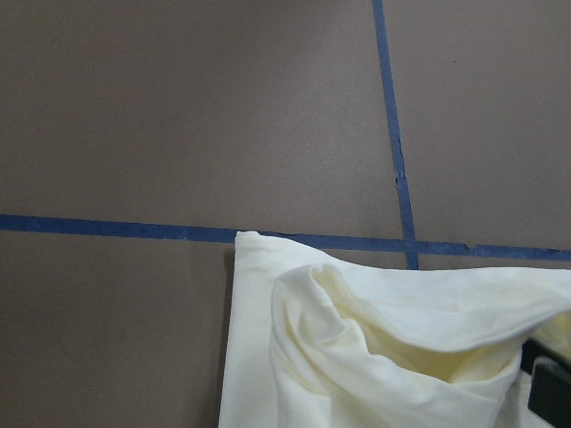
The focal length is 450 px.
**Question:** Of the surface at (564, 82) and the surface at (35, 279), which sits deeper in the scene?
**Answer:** surface at (564, 82)

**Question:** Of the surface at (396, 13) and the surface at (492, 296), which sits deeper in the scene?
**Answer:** surface at (396, 13)

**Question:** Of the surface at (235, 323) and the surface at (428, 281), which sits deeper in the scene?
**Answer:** surface at (428, 281)

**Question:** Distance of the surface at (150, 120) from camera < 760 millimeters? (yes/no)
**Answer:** yes

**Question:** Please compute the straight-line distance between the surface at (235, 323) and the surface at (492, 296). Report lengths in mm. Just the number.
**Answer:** 190

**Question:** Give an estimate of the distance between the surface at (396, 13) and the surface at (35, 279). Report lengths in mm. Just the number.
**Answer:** 379

